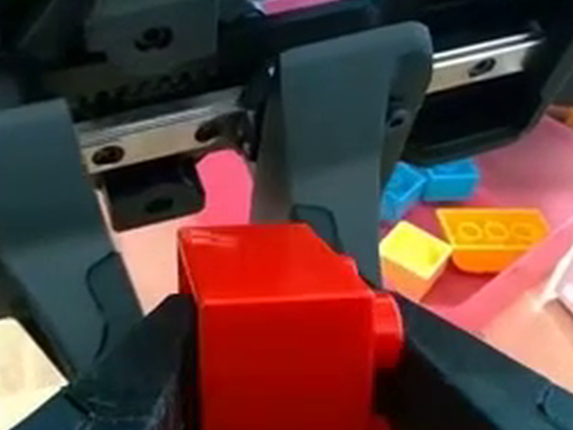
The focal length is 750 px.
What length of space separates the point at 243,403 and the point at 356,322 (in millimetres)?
15

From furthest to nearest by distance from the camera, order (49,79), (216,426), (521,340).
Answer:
(521,340) → (49,79) → (216,426)

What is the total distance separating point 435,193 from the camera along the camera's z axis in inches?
18.48

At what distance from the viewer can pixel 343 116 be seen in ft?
0.411

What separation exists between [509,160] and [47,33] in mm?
399

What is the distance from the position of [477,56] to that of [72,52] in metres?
0.081

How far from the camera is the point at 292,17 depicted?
0.139 m

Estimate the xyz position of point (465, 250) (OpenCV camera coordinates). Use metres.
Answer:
(0.096, 0.019, 0.420)

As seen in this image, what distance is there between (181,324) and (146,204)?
0.074m

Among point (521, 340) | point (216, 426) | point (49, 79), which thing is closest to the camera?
point (216, 426)

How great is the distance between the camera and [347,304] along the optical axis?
85mm

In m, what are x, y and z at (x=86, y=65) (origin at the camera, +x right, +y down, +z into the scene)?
(-0.035, -0.026, 0.128)

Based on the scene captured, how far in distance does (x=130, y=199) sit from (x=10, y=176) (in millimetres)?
50

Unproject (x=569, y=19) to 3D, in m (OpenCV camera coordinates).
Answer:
(0.057, -0.040, 0.157)

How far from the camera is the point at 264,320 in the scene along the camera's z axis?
0.082m

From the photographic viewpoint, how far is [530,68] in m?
0.168

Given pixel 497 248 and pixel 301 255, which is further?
pixel 497 248

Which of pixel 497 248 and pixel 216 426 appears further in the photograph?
pixel 497 248

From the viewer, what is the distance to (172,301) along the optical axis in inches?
3.99

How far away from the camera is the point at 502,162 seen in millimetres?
487

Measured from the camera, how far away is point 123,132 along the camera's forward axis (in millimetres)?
137

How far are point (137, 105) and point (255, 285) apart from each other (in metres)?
0.065

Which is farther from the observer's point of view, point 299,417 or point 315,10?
point 315,10
